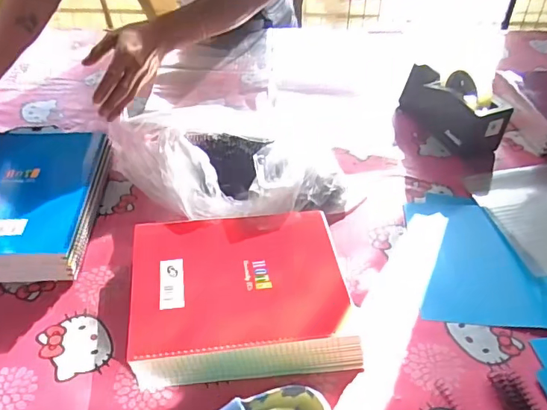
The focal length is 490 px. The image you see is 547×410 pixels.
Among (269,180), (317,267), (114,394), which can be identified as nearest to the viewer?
(114,394)

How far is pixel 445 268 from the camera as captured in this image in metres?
0.670

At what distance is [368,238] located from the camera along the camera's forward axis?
71.1 cm

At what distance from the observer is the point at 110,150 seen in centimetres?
78.3

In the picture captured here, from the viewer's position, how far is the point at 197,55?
1191 millimetres

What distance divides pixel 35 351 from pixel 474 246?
0.580m

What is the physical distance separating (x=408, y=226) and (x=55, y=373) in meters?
0.503

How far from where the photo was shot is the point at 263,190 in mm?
667

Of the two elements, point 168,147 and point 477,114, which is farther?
point 477,114

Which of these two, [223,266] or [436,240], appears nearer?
[223,266]

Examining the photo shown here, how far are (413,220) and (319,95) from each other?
0.441 m

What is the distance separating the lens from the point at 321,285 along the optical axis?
0.581 meters

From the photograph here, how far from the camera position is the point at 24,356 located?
0.552 m

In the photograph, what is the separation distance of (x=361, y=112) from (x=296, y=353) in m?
0.614

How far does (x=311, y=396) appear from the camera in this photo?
50.7 centimetres

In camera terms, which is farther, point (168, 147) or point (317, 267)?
point (168, 147)

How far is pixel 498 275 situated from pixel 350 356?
0.839 feet

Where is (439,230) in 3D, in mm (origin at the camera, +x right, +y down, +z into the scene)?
(242, 38, 719)

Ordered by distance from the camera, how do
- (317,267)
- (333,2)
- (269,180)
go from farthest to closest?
(333,2) → (269,180) → (317,267)

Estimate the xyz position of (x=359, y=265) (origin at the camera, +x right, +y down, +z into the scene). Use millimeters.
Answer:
(117, 82, 670)

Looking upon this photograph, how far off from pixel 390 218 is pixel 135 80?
1.419 feet

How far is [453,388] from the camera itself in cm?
54.0

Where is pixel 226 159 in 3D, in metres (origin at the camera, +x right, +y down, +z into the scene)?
(-0.072, -0.070, 0.750)
